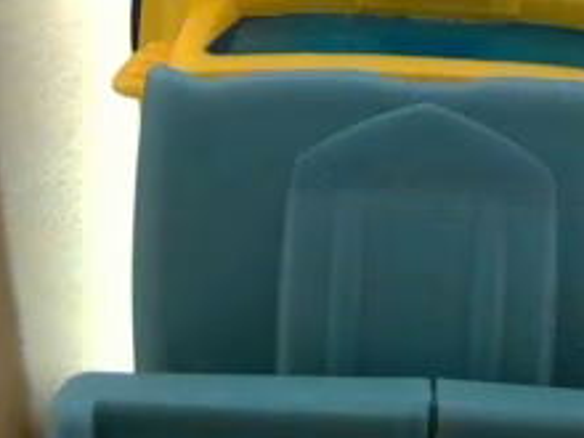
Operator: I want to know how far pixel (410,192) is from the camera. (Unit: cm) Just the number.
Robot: 6.0
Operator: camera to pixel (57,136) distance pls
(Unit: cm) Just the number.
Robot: 18.1
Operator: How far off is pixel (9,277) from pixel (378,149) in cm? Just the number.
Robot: 14.6
